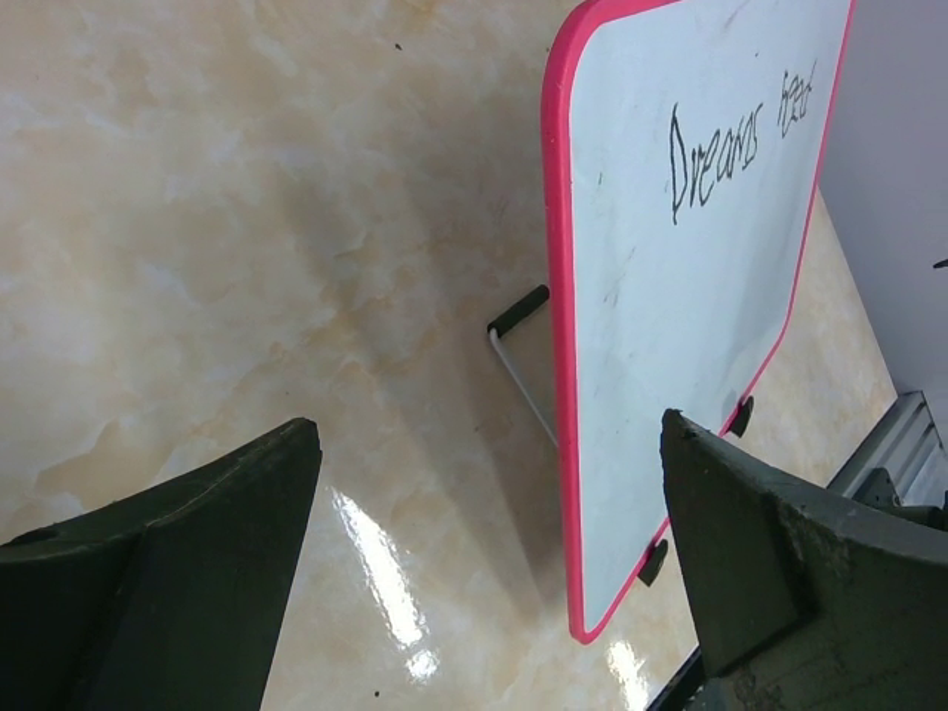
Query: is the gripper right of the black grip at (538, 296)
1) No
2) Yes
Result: 1)
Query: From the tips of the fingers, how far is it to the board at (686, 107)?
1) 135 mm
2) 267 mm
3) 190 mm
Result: 1)
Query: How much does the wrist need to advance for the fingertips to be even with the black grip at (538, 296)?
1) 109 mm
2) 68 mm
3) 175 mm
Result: 3)
